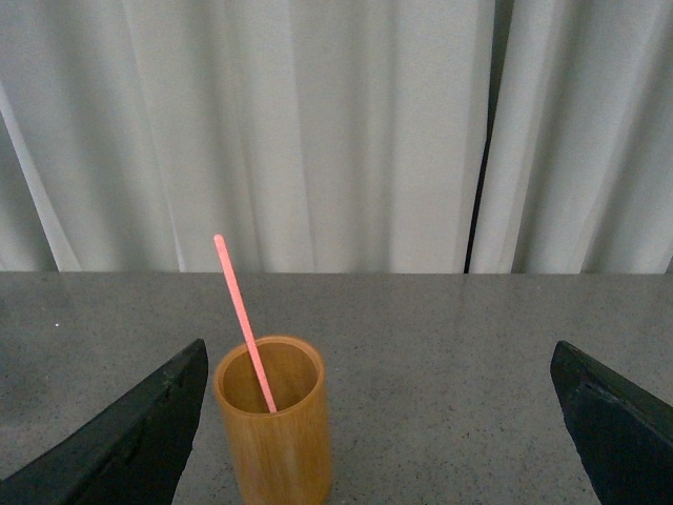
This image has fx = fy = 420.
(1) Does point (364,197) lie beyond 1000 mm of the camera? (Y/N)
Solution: N
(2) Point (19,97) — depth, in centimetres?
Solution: Approximately 52.1 cm.
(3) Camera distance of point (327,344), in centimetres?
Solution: Roughly 50.5 cm from the viewpoint.
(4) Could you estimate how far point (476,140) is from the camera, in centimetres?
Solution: Somewhere near 54.2 cm.
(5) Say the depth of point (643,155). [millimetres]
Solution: Depth: 569 mm.
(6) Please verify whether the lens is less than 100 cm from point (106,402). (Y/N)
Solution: Y
